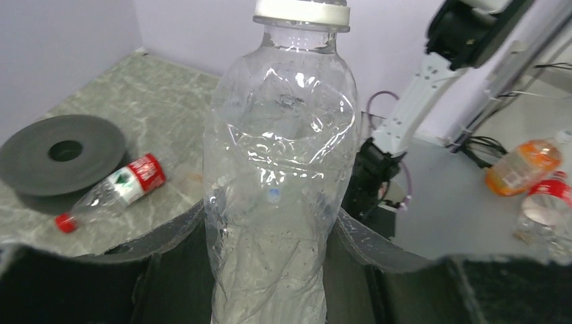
<question>Estimate how far from the lens point (184, 207) is. Answer in cm. Answer in JSON.</question>
<answer>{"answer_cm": 57.4}</answer>
<question>Depth estimate for point (240, 111), please. Answer in cm. Answer in JSON.</question>
<answer>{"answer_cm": 10.7}</answer>
<question>Of the two, point (239, 138) and point (479, 40), which one is farther back? Answer in JSON.</question>
<answer>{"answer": "point (479, 40)"}</answer>
<question>Between point (240, 111) and point (473, 110), how far is it in cm? Answer in JSON.</question>
<answer>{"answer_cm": 86.5}</answer>
<question>does the camera sit more than 30 cm from point (473, 110)
Answer in JSON.</question>
<answer>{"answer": true}</answer>
<question>Guess how far point (374, 235) is from the lens. Answer in cm. Answer in JSON.</question>
<answer>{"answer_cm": 9.4}</answer>
<question>Report the depth value at point (421, 237). Answer in cm. Answer in JSON.</question>
<answer>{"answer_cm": 63.1}</answer>
